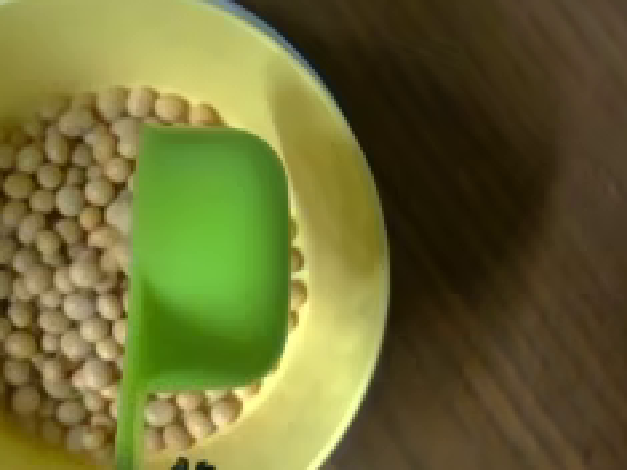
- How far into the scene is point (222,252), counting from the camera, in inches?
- about 4.9 in
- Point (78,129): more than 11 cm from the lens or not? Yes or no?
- yes
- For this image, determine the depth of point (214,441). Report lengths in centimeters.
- about 20.7 cm
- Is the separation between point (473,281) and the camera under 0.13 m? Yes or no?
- no
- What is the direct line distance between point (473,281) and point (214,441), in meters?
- about 0.092 m
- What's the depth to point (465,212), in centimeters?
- about 26.1 cm
